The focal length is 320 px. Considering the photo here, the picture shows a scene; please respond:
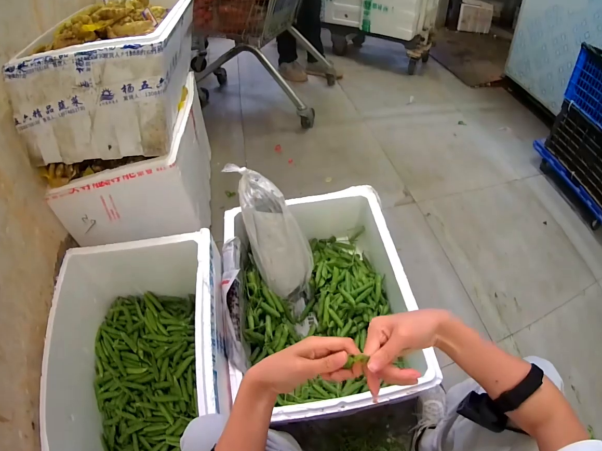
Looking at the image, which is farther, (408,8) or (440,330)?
(408,8)

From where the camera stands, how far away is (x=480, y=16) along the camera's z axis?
2205 mm

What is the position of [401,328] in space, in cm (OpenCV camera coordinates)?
(10.7, 11.4, 32.3)

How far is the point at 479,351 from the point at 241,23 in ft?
4.749

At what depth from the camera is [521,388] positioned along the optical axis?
0.263 meters

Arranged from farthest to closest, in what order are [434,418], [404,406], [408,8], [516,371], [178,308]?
[408,8] > [178,308] > [404,406] > [434,418] > [516,371]

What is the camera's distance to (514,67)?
1551 mm

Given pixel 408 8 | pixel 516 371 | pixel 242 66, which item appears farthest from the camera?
pixel 242 66

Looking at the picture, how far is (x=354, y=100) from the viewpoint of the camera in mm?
1604

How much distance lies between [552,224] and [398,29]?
1.375 meters

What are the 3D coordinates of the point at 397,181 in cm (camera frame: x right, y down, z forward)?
(37.8, -17.1, 120.2)

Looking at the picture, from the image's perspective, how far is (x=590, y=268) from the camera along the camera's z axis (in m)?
0.863

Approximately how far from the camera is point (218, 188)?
1230 mm

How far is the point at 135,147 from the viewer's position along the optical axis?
67.9 cm

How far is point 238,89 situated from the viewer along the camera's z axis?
5.886 feet

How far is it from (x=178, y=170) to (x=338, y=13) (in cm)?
163.5

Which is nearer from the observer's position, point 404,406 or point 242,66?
point 404,406

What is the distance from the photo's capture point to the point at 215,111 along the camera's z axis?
5.319ft

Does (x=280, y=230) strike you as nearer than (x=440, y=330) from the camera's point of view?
No

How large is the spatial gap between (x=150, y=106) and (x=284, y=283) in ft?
1.805

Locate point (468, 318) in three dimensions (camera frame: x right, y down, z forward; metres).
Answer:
(0.491, 0.288, 0.828)

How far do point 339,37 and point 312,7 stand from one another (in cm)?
49.7

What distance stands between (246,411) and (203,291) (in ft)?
1.107
